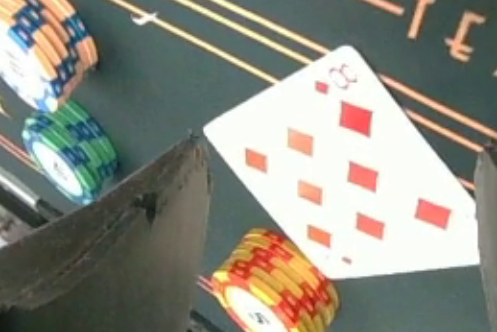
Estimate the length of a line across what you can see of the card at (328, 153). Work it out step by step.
True size ≈ 6.4 cm
Opposite edges: (274, 84), (420, 270)
Size in pixels = √((420 − 274)² + (270 − 84)²) = 236 px
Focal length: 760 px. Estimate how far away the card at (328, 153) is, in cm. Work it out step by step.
Depth = focal length × true size ÷ size in pixels = 760 × 6.4 ÷ 236 = 20.6 cm
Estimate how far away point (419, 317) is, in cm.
22.2
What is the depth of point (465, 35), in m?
0.142
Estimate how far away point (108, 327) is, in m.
0.091
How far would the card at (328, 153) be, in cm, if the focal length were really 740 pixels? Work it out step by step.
Depth = focal length × true size ÷ size in pixels = 740 × 6.4 ÷ 236 = 20.1 cm
